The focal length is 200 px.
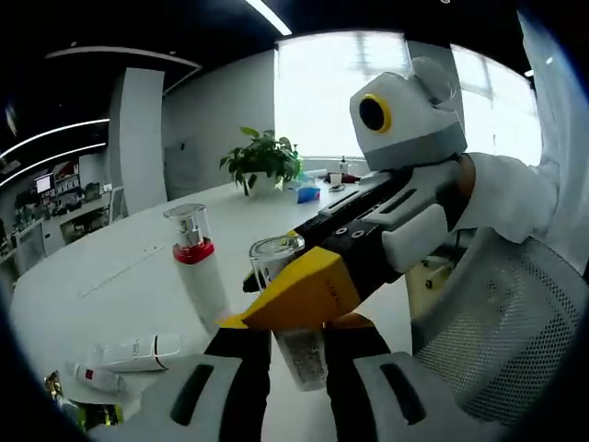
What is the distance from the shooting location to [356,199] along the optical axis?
0.12m

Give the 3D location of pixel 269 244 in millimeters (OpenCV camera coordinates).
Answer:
(-15, 12, 102)

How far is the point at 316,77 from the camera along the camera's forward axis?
1.96 m

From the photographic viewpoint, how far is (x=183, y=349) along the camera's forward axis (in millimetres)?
154

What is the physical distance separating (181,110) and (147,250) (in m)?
3.51

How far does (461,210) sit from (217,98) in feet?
10.80

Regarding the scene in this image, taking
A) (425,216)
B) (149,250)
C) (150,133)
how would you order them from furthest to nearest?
(150,133) > (149,250) > (425,216)

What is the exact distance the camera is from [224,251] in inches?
16.96

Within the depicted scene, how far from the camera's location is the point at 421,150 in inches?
3.59

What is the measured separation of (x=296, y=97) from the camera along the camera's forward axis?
213.4cm

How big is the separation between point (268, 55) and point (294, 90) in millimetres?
759

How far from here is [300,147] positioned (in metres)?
2.36

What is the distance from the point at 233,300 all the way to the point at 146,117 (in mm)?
3077

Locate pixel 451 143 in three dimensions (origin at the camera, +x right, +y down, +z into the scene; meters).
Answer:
(0.087, -0.044, 0.078)

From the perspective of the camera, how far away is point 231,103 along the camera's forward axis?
237.0 centimetres

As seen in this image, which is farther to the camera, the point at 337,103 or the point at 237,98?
the point at 237,98

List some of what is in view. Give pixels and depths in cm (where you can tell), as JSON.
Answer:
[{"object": "white table", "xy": [120, 249]}, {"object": "potted plant", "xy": [262, 161], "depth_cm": 87.0}, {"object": "red band", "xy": [194, 251]}, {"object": "clear cap", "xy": [276, 247]}]

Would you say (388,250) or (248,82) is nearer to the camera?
(388,250)
